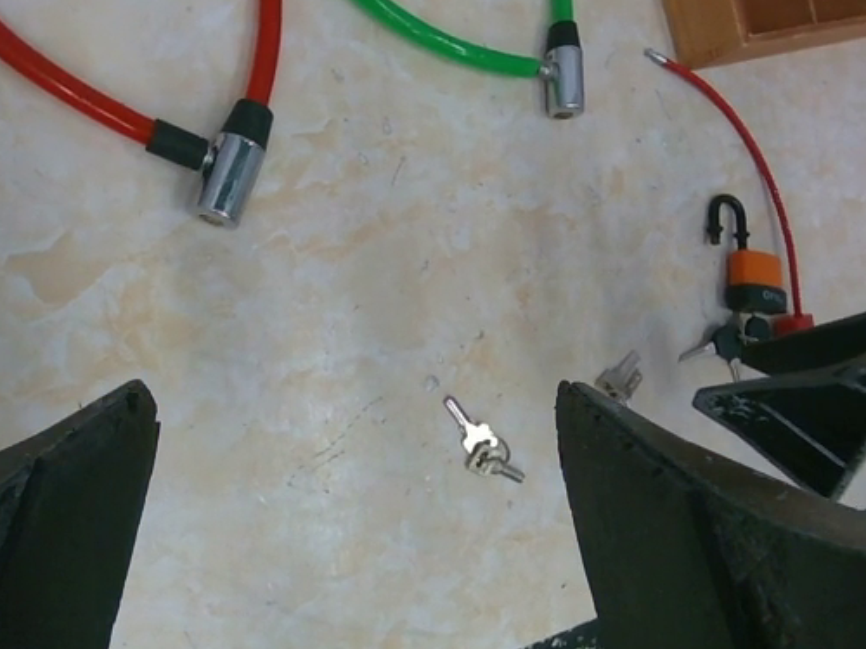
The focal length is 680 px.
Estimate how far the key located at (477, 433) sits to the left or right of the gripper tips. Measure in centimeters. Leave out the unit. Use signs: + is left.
-6.9

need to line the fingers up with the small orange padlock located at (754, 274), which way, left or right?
right

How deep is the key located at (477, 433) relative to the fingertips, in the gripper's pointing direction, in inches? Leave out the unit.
4.6

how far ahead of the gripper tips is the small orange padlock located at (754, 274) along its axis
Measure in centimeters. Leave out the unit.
25.2

